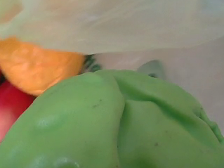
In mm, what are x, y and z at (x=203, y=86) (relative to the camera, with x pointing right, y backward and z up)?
(62, -189, -2)

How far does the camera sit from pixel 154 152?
0.228 ft

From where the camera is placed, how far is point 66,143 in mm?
67

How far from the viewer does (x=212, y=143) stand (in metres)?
0.077

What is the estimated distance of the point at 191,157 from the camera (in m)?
0.072

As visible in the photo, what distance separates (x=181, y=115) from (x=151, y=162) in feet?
0.054

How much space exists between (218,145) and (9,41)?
0.157 metres

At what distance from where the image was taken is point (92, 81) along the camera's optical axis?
0.081 metres

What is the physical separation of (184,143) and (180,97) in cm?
1.6

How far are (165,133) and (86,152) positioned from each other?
0.021 metres

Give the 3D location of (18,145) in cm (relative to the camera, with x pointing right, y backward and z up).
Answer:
(-2.4, -7.2, -1.6)

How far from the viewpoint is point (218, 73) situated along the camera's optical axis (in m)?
0.186

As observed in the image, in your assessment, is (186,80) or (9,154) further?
(186,80)

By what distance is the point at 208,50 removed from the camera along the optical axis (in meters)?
0.192

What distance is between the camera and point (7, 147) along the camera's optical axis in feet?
0.244

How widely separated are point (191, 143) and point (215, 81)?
0.123 metres

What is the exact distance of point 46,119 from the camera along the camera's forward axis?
7.3 cm

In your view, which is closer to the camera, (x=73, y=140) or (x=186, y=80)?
(x=73, y=140)

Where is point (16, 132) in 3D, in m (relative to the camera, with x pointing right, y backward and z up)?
(-0.026, -0.076, -0.013)

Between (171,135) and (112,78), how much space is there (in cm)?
2.4
